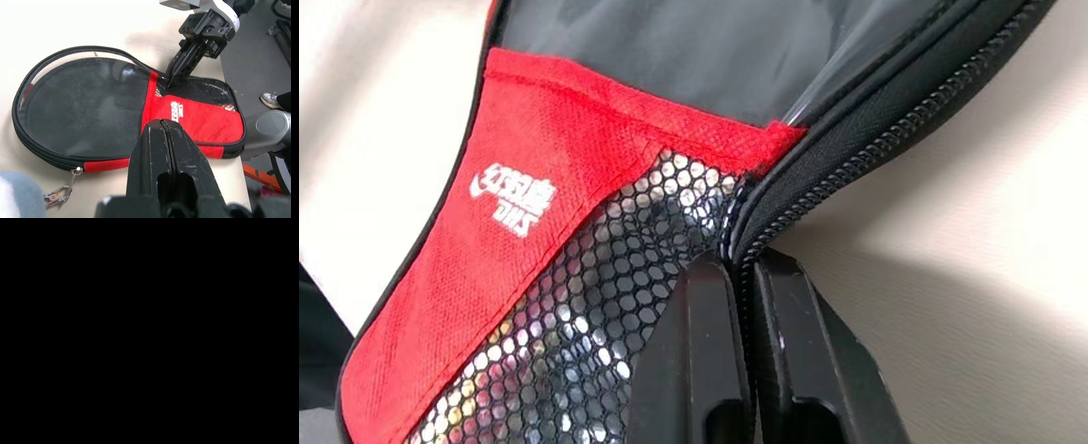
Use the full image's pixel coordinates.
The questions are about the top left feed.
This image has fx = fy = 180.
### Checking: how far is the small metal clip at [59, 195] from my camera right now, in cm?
17.2 centimeters.

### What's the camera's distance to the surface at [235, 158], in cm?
21.5 centimeters.

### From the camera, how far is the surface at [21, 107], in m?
0.185 meters.

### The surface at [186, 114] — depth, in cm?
22.1 centimeters.

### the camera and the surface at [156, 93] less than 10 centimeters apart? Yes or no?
No.

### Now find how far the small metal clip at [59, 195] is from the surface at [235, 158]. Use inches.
7.9 inches.

